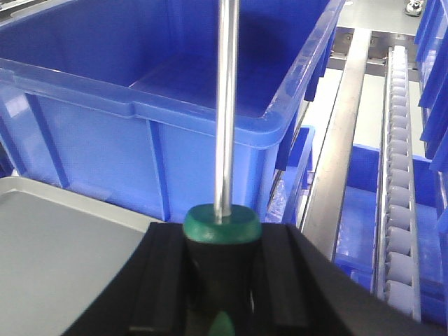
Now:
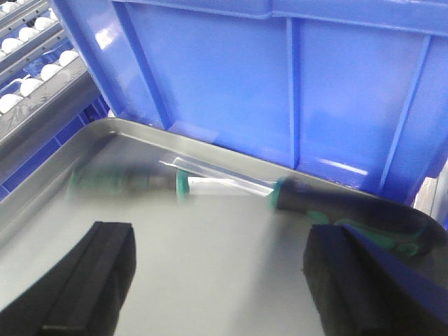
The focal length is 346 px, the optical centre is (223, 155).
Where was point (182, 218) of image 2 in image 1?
[70, 264]
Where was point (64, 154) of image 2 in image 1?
out of view
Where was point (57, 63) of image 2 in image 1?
out of view
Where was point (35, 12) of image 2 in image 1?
out of view
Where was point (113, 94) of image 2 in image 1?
[19, 156]
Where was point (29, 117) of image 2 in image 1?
out of view
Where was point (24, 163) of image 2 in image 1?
out of view
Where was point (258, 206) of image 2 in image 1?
hidden
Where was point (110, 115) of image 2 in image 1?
[14, 174]
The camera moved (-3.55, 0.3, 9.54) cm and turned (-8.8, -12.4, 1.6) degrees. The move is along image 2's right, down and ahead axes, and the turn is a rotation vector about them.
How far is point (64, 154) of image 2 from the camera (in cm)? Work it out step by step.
In image 1: out of view, so can't triangulate
Estimated depth ≈ 35.4 cm
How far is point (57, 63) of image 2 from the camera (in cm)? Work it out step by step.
In image 1: out of view, so can't triangulate
Estimated depth ≈ 53.1 cm
